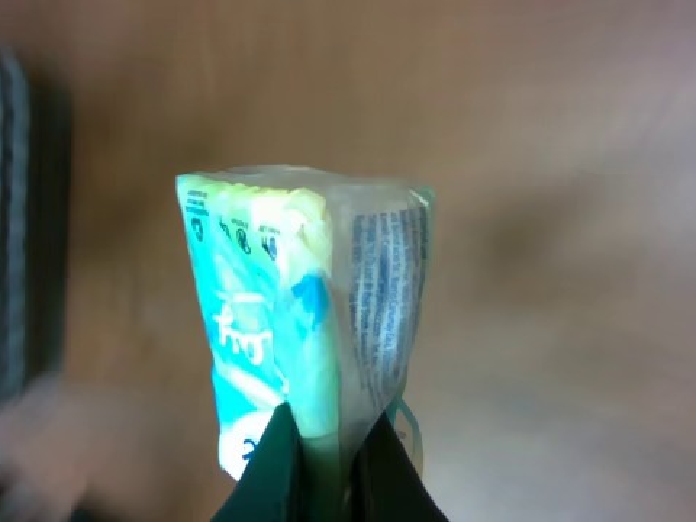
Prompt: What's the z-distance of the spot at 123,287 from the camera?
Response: 43.9 centimetres

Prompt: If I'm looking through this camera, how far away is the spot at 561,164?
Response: 25.0 centimetres

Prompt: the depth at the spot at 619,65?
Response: 23.3 centimetres

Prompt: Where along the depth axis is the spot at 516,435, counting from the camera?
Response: 27.2 centimetres

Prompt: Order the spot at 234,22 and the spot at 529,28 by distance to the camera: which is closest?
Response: the spot at 529,28

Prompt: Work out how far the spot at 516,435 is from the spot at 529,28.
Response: 22.8 centimetres

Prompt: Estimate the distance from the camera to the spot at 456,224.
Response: 28.0 centimetres

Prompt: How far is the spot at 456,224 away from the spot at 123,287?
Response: 32.1 centimetres

